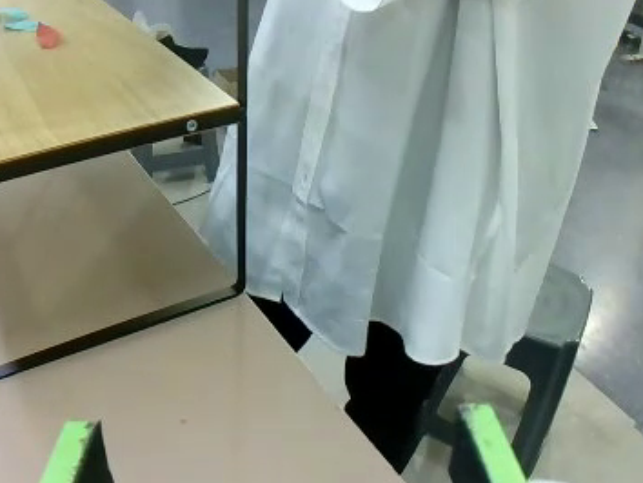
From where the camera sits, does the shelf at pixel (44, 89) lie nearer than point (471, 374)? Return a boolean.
true
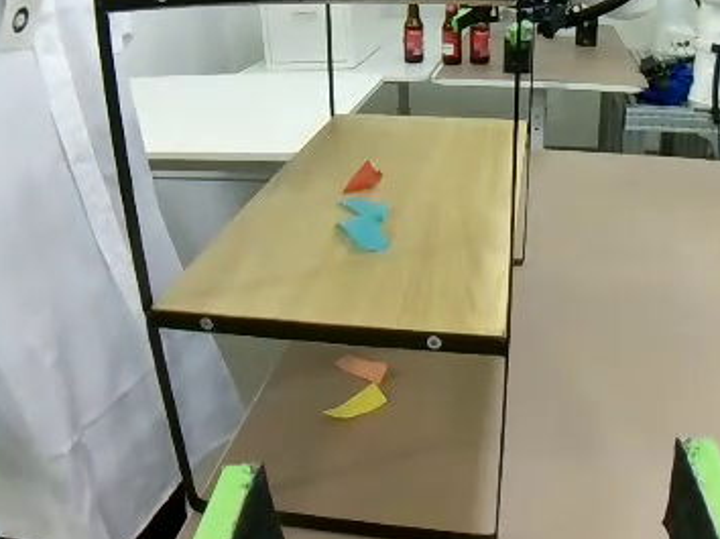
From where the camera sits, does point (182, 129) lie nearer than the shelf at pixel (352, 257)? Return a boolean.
false
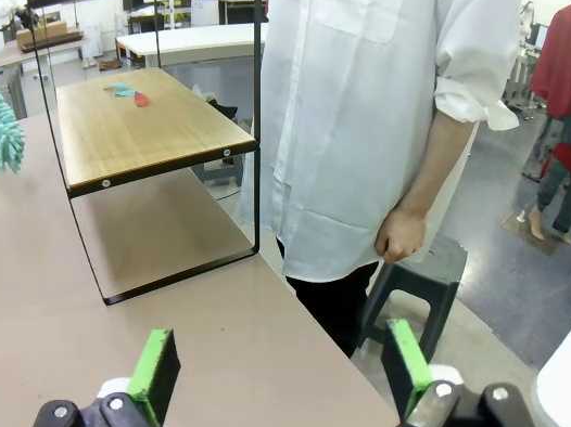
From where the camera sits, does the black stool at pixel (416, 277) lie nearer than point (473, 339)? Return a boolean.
true
